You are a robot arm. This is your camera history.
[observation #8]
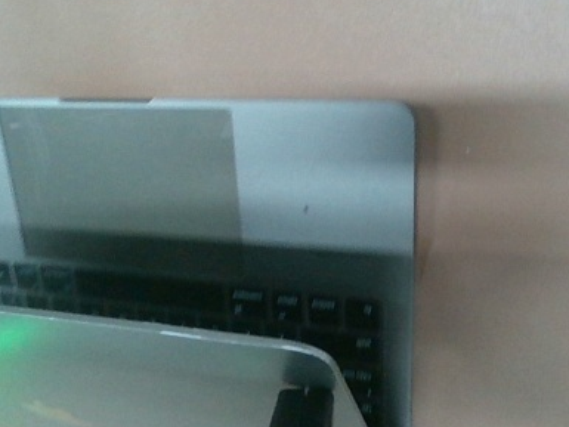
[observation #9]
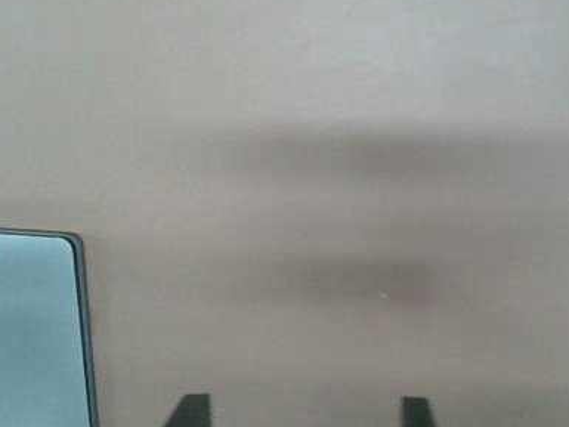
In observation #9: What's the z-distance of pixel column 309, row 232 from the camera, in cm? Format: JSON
{"value_cm": 40.9}
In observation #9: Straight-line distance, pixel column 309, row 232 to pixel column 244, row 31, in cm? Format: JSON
{"value_cm": 14.4}
